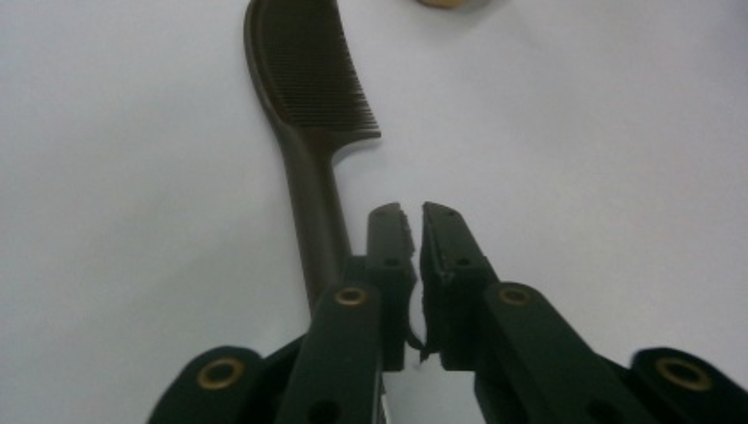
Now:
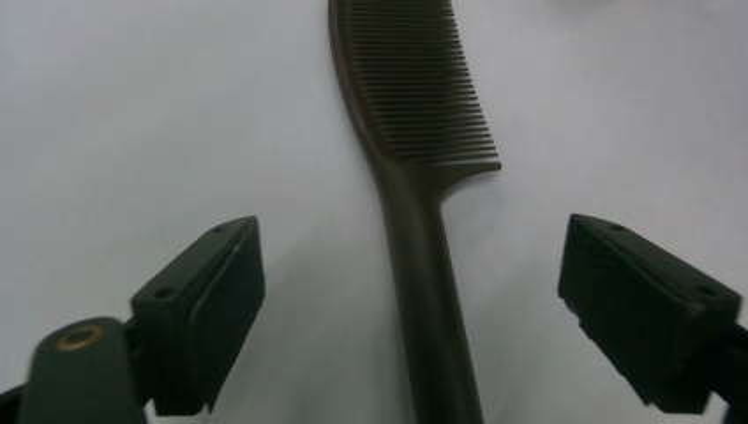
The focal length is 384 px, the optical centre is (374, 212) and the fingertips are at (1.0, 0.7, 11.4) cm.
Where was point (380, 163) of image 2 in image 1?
[281, 128]
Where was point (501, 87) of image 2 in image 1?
[383, 83]
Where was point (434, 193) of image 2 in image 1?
[327, 151]
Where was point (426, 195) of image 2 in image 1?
[319, 152]
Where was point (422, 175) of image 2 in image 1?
[316, 138]
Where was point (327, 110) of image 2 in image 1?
[242, 97]
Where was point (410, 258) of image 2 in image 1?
[306, 198]
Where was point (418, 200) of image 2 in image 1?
[312, 154]
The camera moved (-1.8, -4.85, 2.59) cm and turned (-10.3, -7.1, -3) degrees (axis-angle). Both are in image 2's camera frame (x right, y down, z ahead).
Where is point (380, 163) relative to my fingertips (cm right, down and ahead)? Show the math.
In image 1: (281, 128)
Lens distortion: small
Without the rotation = (281, 128) rotated by (10.3, 7.1, 3) degrees = (333, 51)
Shift in y = 51 - 163 = -112 px
Pixels from centre = 51 - 212 = -161 px
Depth = (focal length * move down - pixels from centre * move ahead) / shift = (384 * (-4.85) - (-161) * 2.59) / (-112) = (-1862.4 - (-416.99)) / (-112) = -1445.41 / (-112) = 12.9 cm
Right of the camera = (x - centre x) * depth / focal length = (380 - 374) * 12.9 / 384 = 0.2 cm
Down from the camera = (y - centre y) * depth / focal length = (163 - 212) * 12.9 / 384 = -1.6 cm
From the fingertips = (right, down, depth) - fingertips = (0.2, -1.6, 12.9) - (1.0, 0.7, 11.4) = (-0.8, -2.3, 1.5) cm
Between the fingers? no
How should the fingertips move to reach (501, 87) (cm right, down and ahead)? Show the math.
In image 1: (383, 83)
Lens distortion: small
Without the rotation = (383, 83) rotated by (10.3, 7.1, 3) degrees = (443, 0)
Shift in y = 0 - 87 = -87 px
Pixels from centre = 0 - 212 = -212 px
Depth = (focal length * move down - pixels from centre * move ahead) / shift = (384 * (-4.85) - (-212) * 2.59) / (-87) = (-1862.4 - (-549.08)) / (-87) = -1313.32 / (-87) = 15.1 cm
Right of the camera = (x - centre x) * depth / focal length = (501 - 374) * 15.1 / 384 = 5.0 cm
Down from the camera = (y - centre y) * depth / focal length = (87 - 212) * 15.1 / 384 = -4.9 cm
From the fingertips = (right, down, depth) - fingertips = (5.0, -4.9, 15.1) - (1.0, 0.7, 11.4) = (4.0, -5.6, 3.7) cm
Between the fingers? no
